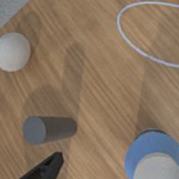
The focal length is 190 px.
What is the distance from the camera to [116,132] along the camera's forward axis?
246 millimetres

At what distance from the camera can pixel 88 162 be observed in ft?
0.825

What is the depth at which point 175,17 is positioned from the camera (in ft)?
0.808

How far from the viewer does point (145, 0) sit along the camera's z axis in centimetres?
26.4

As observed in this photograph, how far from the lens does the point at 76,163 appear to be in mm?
256

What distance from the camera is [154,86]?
241 millimetres

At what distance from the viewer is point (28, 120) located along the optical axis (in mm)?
188

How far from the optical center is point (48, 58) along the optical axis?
0.965 ft
